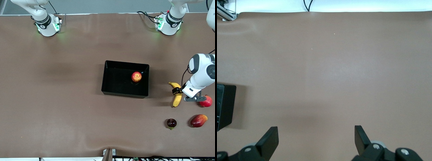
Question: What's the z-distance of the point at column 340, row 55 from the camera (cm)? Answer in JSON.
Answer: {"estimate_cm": 72.9}

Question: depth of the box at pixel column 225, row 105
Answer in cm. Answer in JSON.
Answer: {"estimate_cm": 65.0}

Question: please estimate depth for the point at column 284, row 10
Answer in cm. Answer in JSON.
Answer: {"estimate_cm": 74.2}

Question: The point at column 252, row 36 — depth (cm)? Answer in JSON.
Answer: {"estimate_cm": 74.4}

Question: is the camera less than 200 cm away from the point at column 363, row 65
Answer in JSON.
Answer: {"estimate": true}

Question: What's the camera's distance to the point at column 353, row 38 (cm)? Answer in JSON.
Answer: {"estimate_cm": 72.9}

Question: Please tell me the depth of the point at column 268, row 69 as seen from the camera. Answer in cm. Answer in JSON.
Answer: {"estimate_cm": 73.7}

